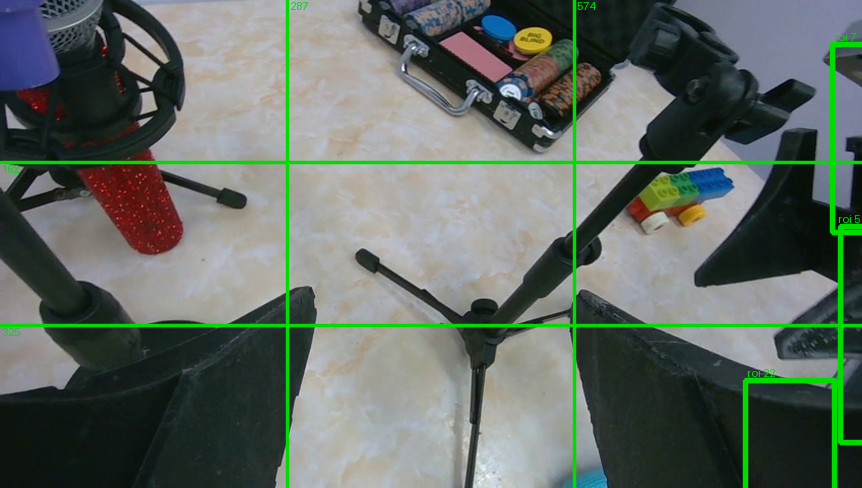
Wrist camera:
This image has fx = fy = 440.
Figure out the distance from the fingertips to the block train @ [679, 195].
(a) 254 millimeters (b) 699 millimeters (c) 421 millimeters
c

